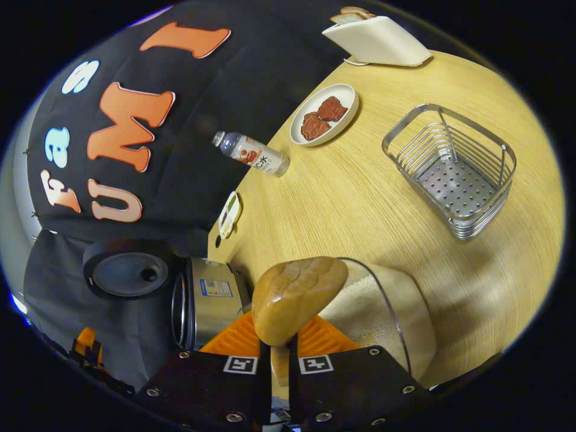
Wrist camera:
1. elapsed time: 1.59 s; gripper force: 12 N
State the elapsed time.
1.59 s
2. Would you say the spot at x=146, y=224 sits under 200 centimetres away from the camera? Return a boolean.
true
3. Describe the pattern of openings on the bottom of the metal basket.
The bottom of the basket is perforated with rows of small round holes.
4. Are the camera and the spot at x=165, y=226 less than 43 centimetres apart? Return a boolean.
false
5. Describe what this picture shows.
A gripper holds a brown, bread-like object above a light wooden table with a metal wire basket, a dish of reddish-brown food and a bottle, beside a black cloth with large letters on it.
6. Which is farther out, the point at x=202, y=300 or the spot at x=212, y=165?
the spot at x=212, y=165
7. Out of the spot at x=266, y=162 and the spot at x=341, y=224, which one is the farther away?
the spot at x=266, y=162
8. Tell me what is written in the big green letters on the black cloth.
The big letters on the black cloth are orange rather than green, and they spell "UMI".
